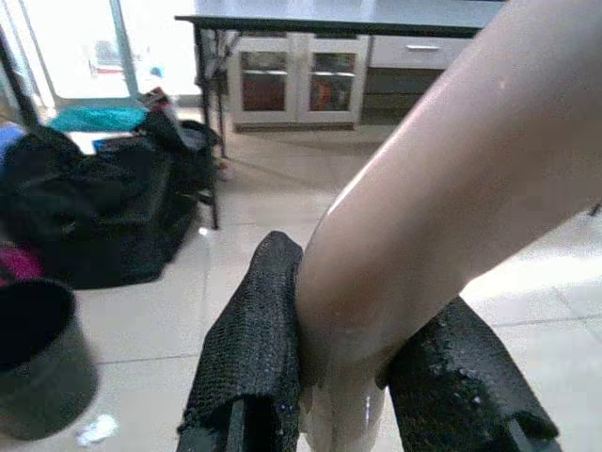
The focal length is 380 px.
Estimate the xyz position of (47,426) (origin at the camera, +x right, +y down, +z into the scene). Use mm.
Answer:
(-531, 425, 796)

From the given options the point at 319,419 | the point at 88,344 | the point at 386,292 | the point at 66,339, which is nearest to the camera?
the point at 386,292

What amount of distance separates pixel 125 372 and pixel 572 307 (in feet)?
4.01

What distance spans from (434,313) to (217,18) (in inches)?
41.73

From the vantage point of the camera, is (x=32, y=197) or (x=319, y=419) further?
(x=32, y=197)

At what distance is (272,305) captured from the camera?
0.198ft

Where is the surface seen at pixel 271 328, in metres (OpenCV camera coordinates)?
(-0.004, 0.016, 0.057)

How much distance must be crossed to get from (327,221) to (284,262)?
0.048 ft

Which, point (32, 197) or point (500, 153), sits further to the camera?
point (32, 197)

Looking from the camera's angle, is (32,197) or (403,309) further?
(32,197)

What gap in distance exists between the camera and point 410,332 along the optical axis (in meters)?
0.06

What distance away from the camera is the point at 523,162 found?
6.4 cm

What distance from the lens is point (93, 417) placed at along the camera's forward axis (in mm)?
840

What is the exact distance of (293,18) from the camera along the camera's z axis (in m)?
0.98

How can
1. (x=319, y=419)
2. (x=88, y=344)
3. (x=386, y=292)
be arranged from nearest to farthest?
(x=386, y=292) < (x=319, y=419) < (x=88, y=344)

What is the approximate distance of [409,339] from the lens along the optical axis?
0.207ft

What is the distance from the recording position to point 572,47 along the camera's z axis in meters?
0.06

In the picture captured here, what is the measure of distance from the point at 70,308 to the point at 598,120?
954 mm

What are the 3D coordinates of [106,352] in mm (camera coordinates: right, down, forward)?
(-488, 325, 952)

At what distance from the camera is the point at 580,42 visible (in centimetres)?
6.0

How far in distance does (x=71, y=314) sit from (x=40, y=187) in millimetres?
378

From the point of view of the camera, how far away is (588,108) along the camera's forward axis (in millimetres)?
61

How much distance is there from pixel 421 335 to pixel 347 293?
0.049 feet
